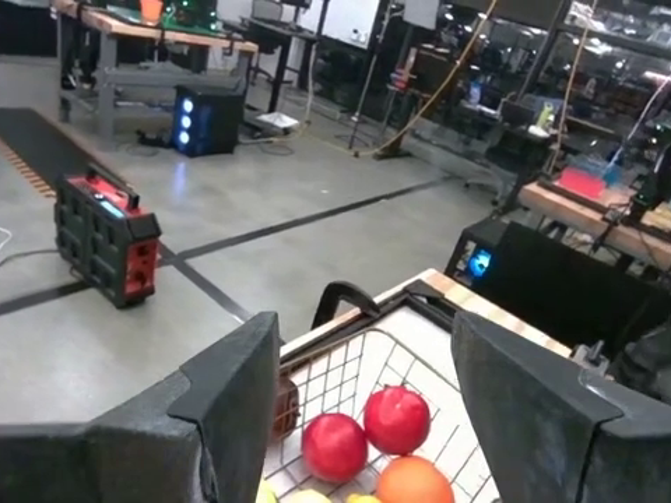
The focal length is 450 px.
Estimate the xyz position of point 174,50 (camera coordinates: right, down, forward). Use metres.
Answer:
(-1.302, -1.614, 3.605)

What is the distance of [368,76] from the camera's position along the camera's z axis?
5075 millimetres

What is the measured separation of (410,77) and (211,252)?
3.25m

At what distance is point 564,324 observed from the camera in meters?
1.86

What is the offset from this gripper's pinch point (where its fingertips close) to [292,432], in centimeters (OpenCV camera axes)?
(-5.7, 18.9, 41.0)

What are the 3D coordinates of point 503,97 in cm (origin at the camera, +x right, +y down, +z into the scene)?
(173.7, -159.7, 471.7)

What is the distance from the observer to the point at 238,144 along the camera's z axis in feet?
13.43

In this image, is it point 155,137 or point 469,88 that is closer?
point 155,137

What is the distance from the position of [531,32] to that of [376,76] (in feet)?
5.37

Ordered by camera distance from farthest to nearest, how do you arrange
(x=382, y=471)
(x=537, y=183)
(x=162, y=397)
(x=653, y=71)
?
(x=653, y=71) → (x=537, y=183) → (x=382, y=471) → (x=162, y=397)

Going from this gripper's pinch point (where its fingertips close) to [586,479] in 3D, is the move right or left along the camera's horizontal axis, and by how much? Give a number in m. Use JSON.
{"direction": "right", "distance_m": 0.026}

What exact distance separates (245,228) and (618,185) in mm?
2025

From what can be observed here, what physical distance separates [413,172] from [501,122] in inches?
40.05

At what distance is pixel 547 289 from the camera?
189.8 centimetres

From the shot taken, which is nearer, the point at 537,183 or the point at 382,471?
the point at 382,471

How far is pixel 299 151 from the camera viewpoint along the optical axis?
14.503 feet

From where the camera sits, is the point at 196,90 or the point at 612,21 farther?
the point at 612,21

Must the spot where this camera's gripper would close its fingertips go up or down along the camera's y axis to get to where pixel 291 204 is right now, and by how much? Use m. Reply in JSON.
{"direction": "up", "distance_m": 0.359}

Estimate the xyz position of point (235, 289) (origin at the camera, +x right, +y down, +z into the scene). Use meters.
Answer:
(-0.490, 0.188, 2.202)

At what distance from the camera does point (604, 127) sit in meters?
4.42

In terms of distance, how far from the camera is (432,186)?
462.8cm

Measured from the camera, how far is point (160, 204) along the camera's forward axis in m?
2.72

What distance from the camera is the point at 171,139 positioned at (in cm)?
360.4

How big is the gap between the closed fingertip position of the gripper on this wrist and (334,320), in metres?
0.61

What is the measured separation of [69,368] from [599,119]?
493.1 cm

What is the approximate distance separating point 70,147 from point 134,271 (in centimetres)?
173.6

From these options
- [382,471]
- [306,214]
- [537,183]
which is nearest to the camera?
[382,471]
